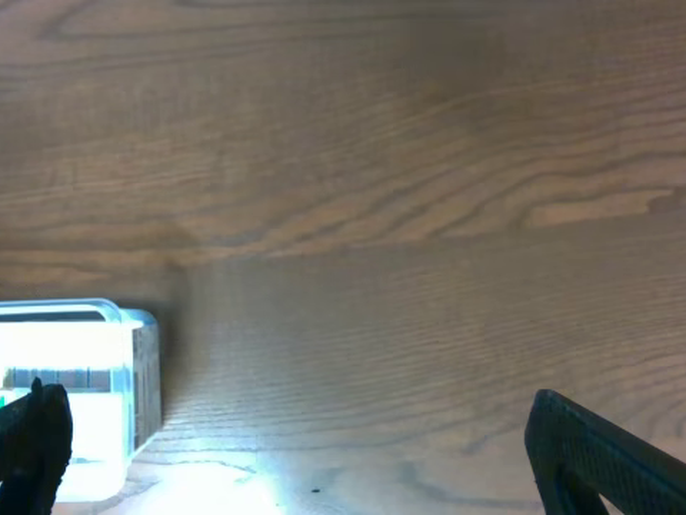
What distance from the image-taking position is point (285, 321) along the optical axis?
0.39 meters

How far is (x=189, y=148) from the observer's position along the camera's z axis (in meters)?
0.41

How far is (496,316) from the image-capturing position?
39.3 cm

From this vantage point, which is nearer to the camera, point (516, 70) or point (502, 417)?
point (502, 417)

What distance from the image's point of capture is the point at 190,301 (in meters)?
0.40

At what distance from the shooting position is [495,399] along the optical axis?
1.272 feet

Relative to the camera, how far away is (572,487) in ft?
0.29

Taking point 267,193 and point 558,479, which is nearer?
point 558,479

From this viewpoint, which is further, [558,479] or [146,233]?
[146,233]

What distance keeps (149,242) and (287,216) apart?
127 mm

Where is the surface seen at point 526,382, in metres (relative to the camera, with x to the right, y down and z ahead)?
(0.147, 0.101, 0.389)

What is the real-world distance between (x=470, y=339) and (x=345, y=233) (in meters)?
0.14

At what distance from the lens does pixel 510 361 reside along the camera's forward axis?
0.39 metres

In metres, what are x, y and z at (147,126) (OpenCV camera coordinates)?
(-0.180, -0.121, 0.410)

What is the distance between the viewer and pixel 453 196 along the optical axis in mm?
402

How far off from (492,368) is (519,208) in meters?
0.13

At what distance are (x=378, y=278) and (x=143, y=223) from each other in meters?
0.21

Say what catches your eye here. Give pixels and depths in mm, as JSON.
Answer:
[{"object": "container", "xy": [136, 356], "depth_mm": 346}]
